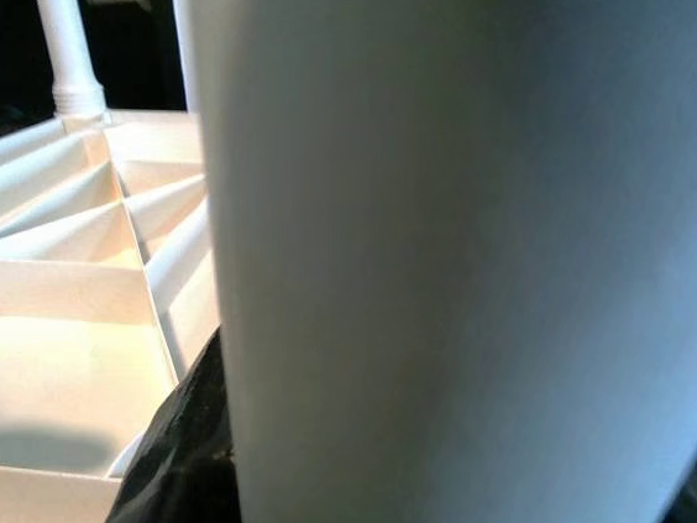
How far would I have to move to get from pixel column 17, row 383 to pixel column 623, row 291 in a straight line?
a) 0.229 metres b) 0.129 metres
a)
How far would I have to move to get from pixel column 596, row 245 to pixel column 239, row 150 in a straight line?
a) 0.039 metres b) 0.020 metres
a)
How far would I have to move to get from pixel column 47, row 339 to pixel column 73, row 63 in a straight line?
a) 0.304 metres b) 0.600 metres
a)
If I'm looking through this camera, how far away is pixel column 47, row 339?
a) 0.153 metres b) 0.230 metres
b)
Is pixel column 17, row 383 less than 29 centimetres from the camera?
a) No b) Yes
b)
